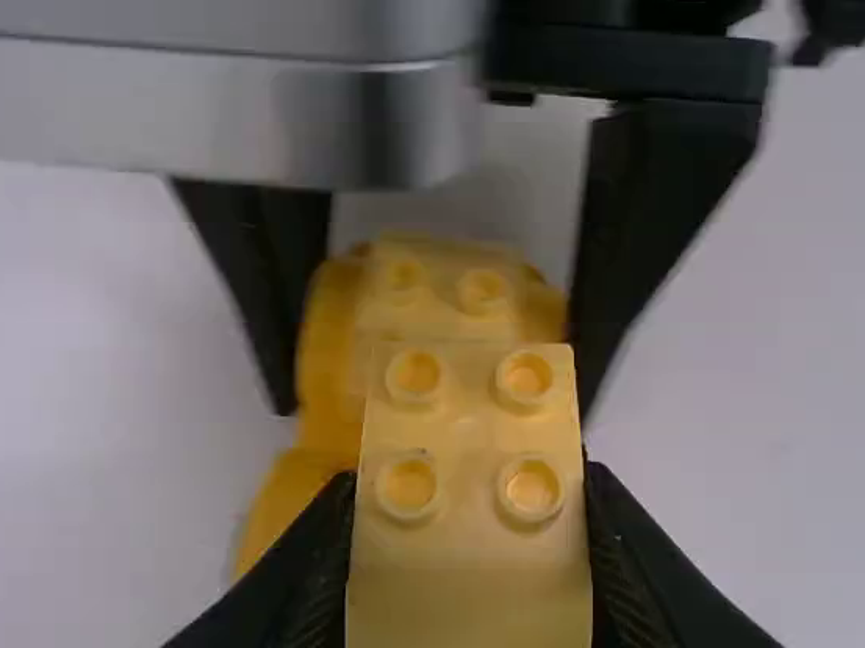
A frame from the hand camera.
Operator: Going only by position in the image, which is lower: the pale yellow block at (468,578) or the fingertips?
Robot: the pale yellow block at (468,578)
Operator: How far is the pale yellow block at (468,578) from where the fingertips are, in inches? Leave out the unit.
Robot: 0.6
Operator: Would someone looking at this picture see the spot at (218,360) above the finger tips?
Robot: yes
